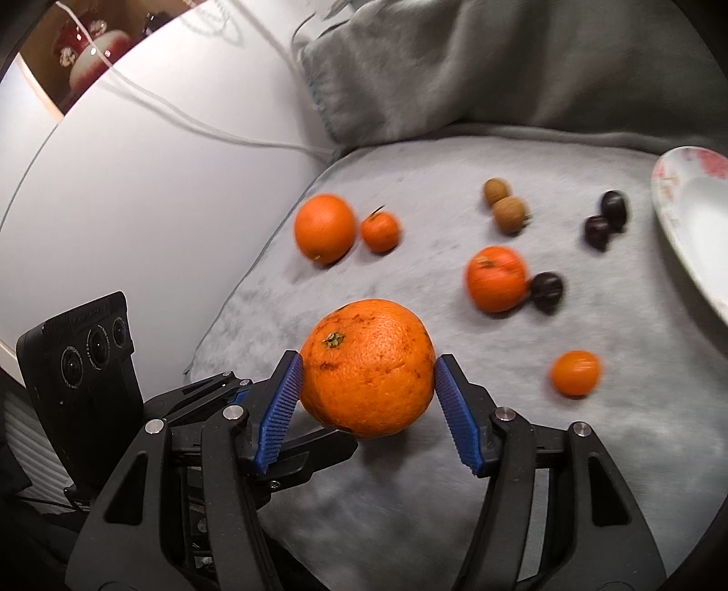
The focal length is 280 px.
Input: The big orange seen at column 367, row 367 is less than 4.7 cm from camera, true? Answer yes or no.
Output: no
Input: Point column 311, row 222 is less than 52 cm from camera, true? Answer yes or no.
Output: yes
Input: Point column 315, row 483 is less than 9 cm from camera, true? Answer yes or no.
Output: no
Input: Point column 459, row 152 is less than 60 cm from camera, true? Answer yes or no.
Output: yes
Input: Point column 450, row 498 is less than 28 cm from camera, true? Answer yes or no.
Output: yes
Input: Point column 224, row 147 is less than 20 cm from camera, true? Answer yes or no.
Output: no
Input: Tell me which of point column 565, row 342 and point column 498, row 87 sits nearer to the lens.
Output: That's point column 565, row 342.
